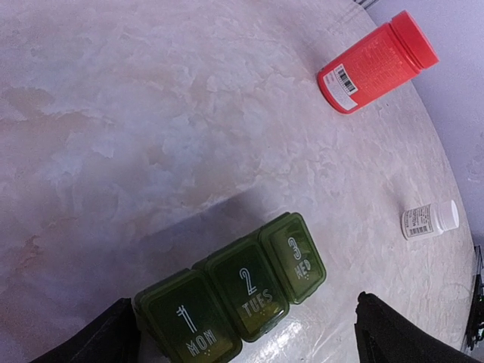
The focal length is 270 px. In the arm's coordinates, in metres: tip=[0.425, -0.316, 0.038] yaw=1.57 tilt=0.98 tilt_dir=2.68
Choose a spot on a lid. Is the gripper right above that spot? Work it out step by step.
Lid: at (411, 34)
Where the gripper would land: (239, 313)
Error right in the image ≈ 0.104 m
Error up in the image ≈ 0.170 m
Image right, in the arm's axes = (cos(yaw), sin(yaw)) = (cos(1.57), sin(1.57)) = (0.001, 1.000)
Image up, in the arm's axes = (-sin(yaw), cos(yaw)) = (-1.000, 0.001)
Move = error right × image right + error up × image up = 0.104 × (0.001, 1.000) + 0.170 × (-1.000, 0.001) = (-0.170, 0.104) m
New position = tip + move = (0.425, -0.316) + (-0.170, 0.104) = (0.255, -0.212) m
Length of the move = √((-0.170)² + 0.104²) = 0.199 m
Lined up (within 0.02 m)? 0.199 ≥ 0.02, so no
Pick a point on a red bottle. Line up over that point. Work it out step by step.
Red bottle: at (392, 54)
Where the gripper would land: (239, 313)
Error right in the image ≈ 0.106 m
Error up in the image ≈ 0.165 m
Image right, in the arm's axes = (cos(yaw), sin(yaw)) = (cos(1.57), sin(1.57)) = (0.001, 1.000)
Image up, in the arm's axes = (-sin(yaw), cos(yaw)) = (-1.000, 0.001)
Move = error right × image right + error up × image up = 0.106 × (0.001, 1.000) + 0.165 × (-1.000, 0.001) = (-0.165, 0.106) m
New position = tip + move = (0.425, -0.316) + (-0.165, 0.106) = (0.260, -0.210) m
Length of the move = √((-0.165)² + 0.106²) = 0.196 m
Already lined up (within 0.02 m)? 0.196 ≥ 0.02, so no
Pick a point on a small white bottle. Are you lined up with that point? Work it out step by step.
Small white bottle: at (424, 222)
Where the gripper would land: (239, 313)
Error right in the image ≈ 0.212 m
Error up in the image ≈ 0.054 m
Image right, in the arm's axes = (cos(yaw), sin(yaw)) = (cos(1.57), sin(1.57)) = (0.001, 1.000)
Image up, in the arm's axes = (-sin(yaw), cos(yaw)) = (-1.000, 0.001)
Move = error right × image right + error up × image up = 0.212 × (0.001, 1.000) + 0.054 × (-1.000, 0.001) = (-0.054, 0.212) m
New position = tip + move = (0.425, -0.316) + (-0.054, 0.212) = (0.371, -0.104) m
Length of the move = √((-0.054)² + 0.212²) = 0.219 m
Lined up (within 0.02 m)? 0.219 ≥ 0.02, so no
